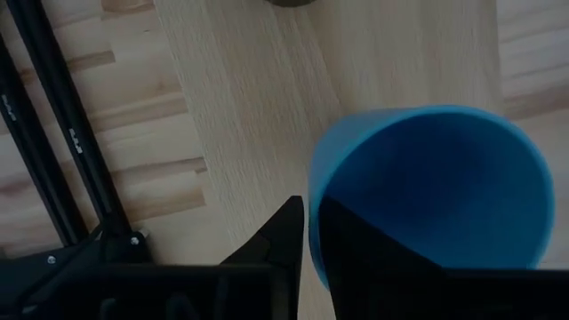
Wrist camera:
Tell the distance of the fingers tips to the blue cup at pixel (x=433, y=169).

0.067 m

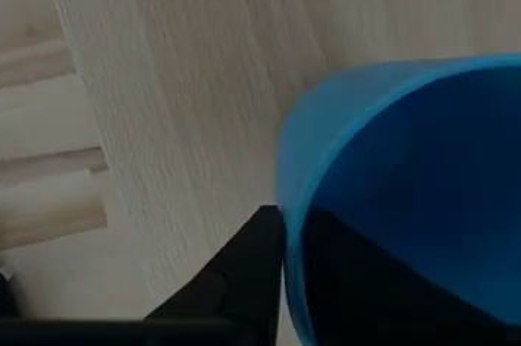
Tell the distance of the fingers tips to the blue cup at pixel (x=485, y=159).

0.067 m

